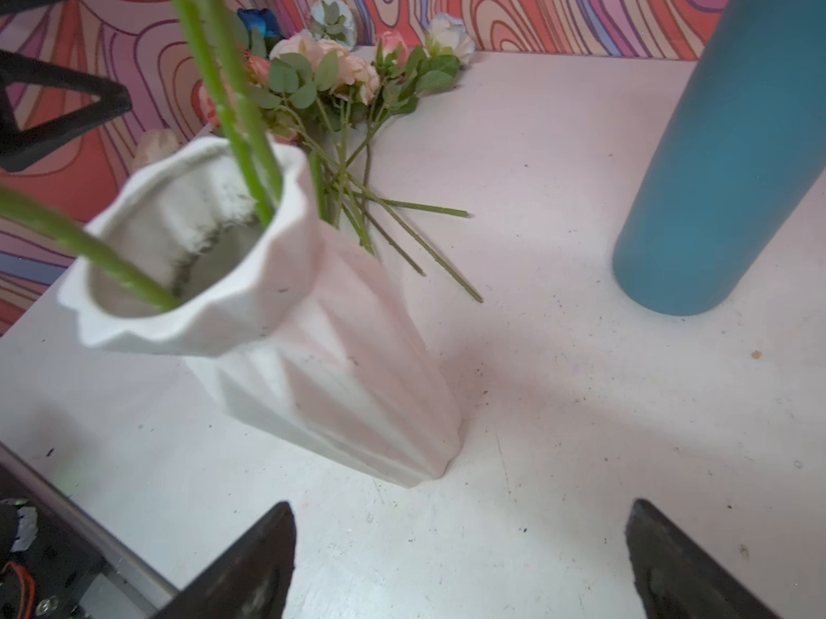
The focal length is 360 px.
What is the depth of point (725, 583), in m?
0.068
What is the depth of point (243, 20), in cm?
52.9
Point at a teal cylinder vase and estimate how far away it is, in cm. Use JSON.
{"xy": [798, 60], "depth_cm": 15.5}
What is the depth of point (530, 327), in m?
0.335
